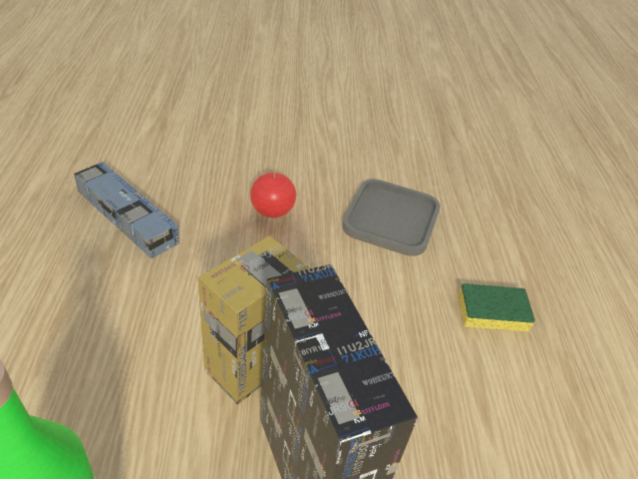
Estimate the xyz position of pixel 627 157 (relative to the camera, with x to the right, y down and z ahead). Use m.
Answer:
(0.592, -0.158, 1.116)

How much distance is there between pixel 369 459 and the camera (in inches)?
16.72

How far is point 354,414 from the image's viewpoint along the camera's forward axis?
0.402 m

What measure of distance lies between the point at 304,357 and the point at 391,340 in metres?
0.327

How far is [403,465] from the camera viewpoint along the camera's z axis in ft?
2.038

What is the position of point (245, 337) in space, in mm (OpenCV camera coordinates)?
(-73, 98, 583)

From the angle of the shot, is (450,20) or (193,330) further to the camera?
(450,20)

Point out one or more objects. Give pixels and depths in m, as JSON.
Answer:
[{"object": "box", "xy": [328, 384], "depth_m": 0.418}, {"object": "tray", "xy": [392, 217], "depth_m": 0.915}]

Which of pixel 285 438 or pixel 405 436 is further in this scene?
pixel 285 438

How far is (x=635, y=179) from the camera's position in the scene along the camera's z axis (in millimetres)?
1063

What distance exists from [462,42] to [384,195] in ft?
2.219

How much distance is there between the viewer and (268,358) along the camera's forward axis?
54.3 centimetres

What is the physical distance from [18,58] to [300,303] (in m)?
1.006

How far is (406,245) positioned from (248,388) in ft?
1.076

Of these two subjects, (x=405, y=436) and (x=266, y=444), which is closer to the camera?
(x=405, y=436)

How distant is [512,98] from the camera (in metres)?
1.245

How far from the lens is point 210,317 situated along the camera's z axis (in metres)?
0.596

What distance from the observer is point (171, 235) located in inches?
31.84
